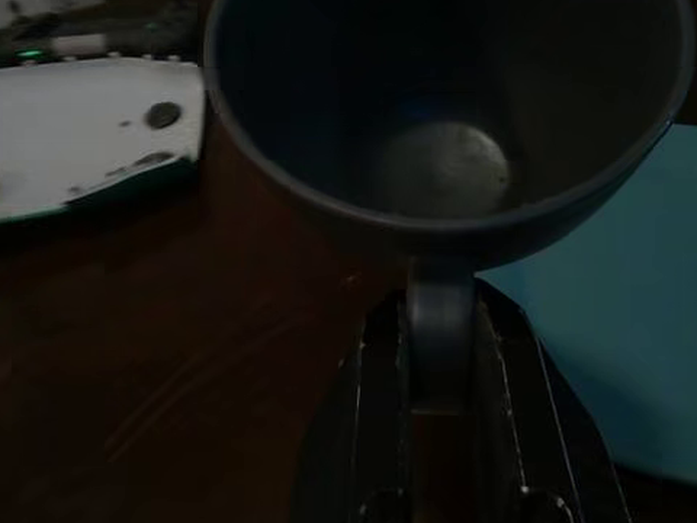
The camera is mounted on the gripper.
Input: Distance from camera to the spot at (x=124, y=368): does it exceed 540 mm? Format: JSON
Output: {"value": false}
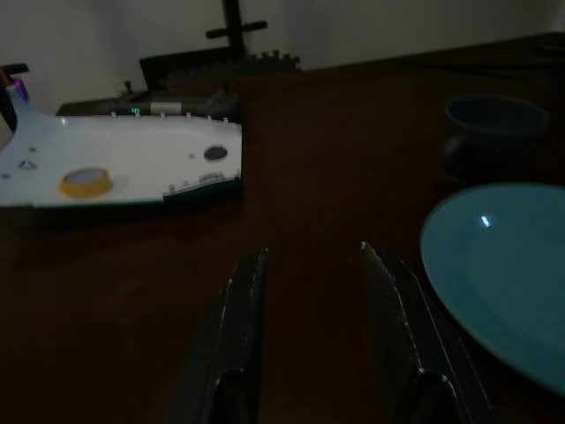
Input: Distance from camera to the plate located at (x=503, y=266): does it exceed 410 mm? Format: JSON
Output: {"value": false}
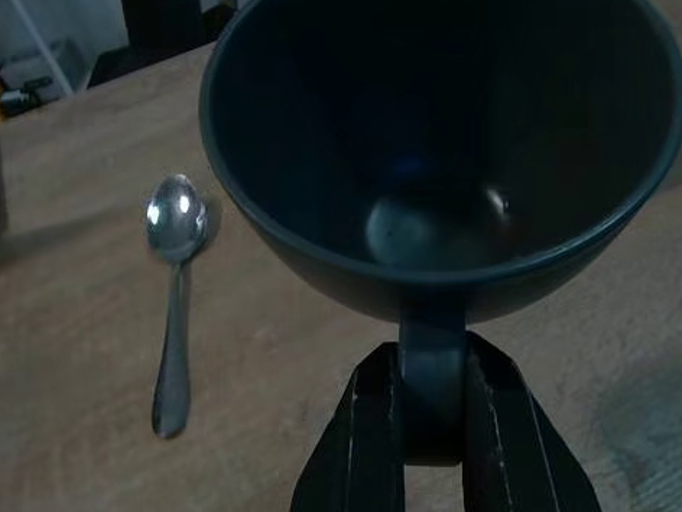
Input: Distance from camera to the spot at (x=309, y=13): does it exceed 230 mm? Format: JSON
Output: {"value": false}
